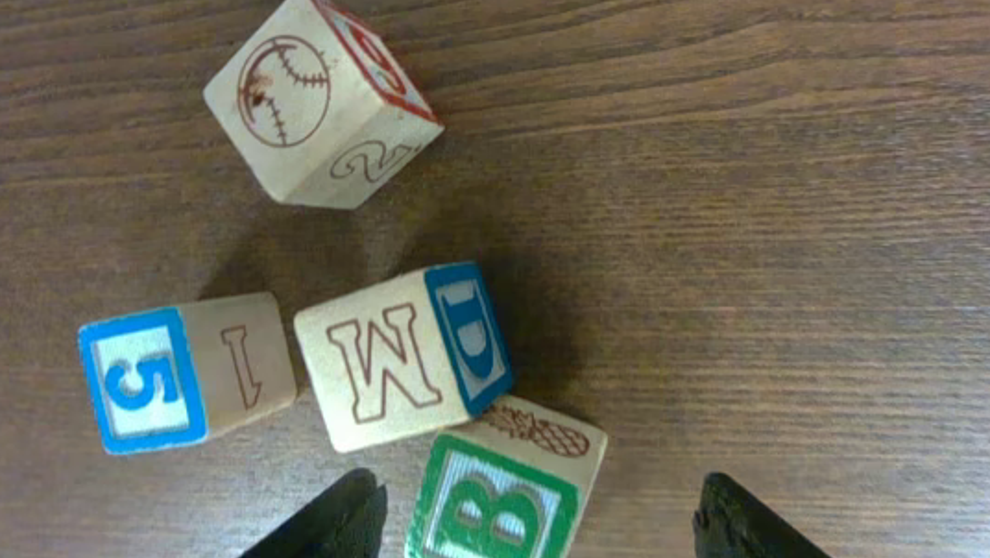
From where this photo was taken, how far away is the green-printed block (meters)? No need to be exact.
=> 0.11 metres
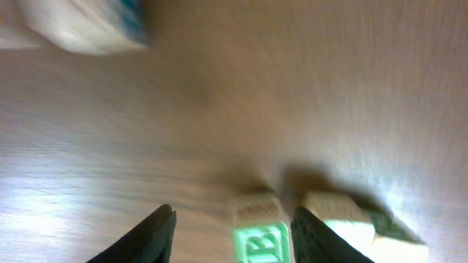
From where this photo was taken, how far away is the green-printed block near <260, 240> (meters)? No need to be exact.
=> 0.13 metres
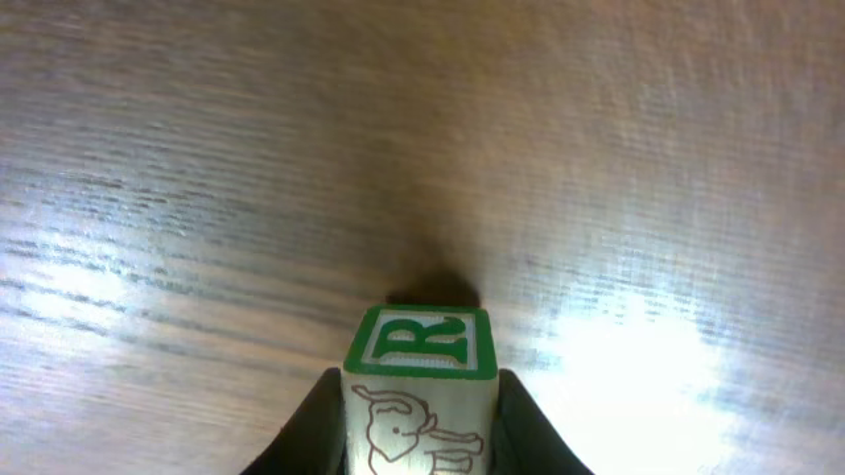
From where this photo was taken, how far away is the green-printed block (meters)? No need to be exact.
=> 0.09 metres
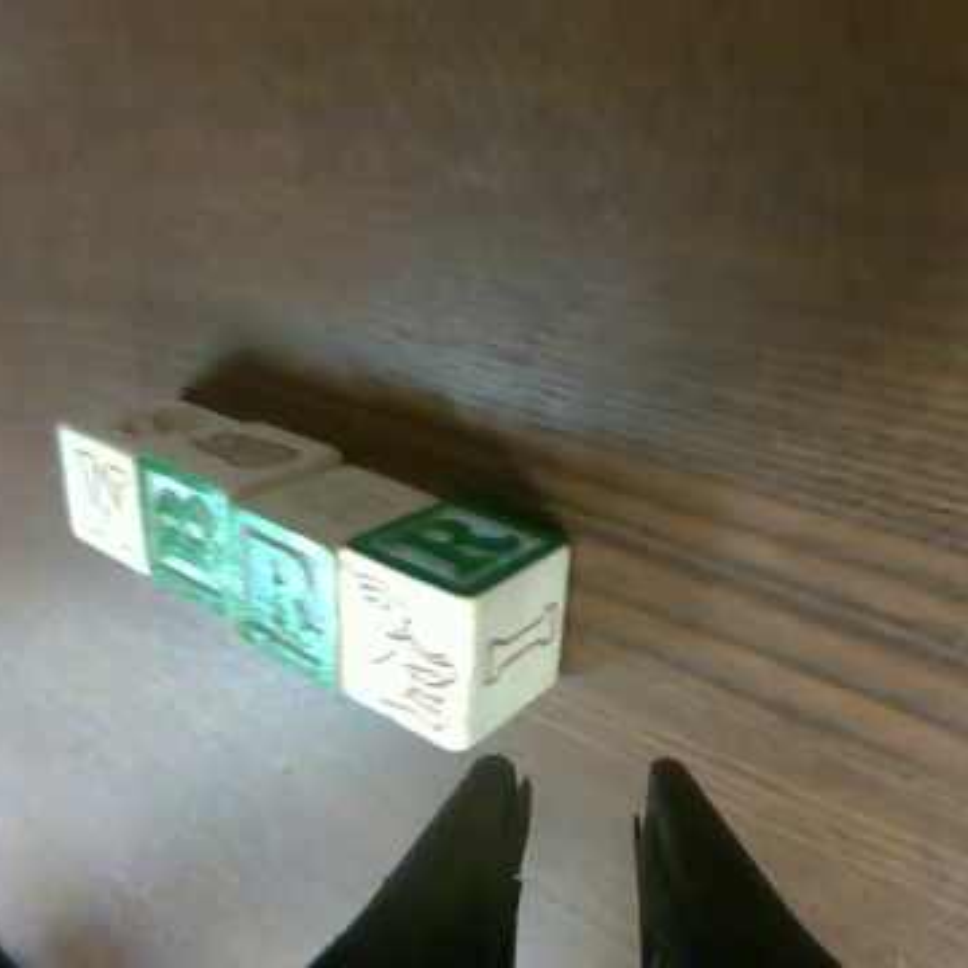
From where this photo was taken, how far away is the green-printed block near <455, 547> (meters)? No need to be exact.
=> 0.15 metres
